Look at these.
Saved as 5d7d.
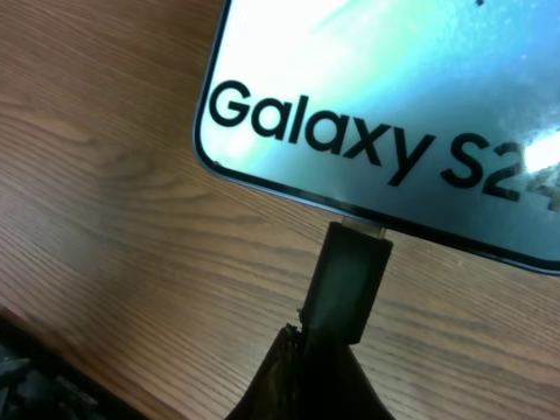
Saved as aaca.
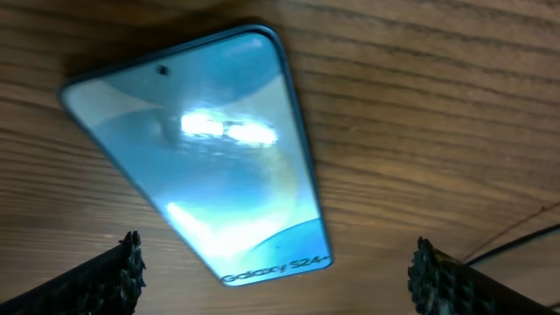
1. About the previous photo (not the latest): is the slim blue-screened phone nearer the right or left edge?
right
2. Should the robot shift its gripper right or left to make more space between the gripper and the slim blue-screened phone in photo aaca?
right
